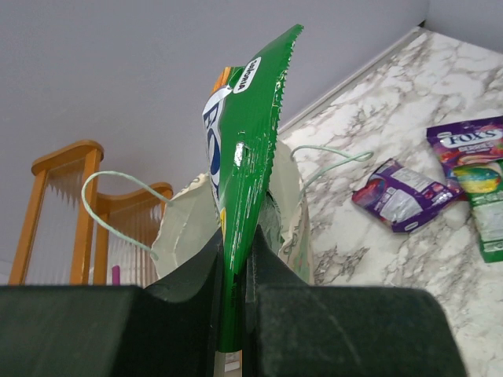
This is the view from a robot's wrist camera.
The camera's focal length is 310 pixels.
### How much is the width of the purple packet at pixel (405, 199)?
13 cm

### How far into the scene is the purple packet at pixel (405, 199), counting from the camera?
53 cm

